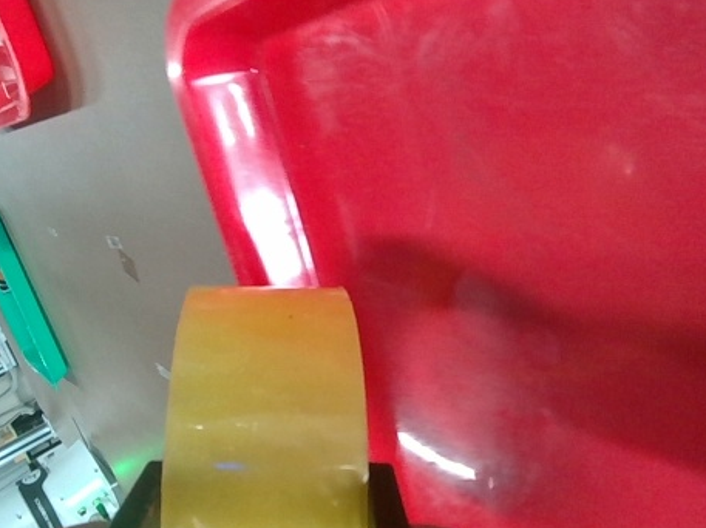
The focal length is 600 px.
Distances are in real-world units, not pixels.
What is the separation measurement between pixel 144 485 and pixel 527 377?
0.128 metres

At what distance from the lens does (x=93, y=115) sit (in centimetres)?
41.0

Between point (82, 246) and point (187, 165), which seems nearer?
point (187, 165)

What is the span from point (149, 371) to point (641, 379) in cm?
50.5

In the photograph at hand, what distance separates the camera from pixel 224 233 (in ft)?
0.852

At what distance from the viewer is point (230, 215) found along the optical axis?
25.4 centimetres

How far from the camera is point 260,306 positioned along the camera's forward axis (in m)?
0.164

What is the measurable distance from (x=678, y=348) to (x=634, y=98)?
0.066 m

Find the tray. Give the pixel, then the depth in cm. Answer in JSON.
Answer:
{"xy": [589, 216], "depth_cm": 16.5}

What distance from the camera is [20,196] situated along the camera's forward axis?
69.9 centimetres

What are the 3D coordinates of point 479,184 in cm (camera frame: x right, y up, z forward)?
(3.9, 2.4, 18.8)

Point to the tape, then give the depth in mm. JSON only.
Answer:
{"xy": [263, 477], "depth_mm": 136}

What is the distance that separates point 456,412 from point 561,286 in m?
0.082

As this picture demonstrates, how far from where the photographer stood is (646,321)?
16.5cm

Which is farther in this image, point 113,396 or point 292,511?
point 113,396

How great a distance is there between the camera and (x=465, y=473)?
25.2cm

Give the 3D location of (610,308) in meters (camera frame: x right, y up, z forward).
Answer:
(0.072, -0.012, 0.171)

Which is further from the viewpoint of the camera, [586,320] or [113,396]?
[113,396]

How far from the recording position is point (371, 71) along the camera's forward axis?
201 mm
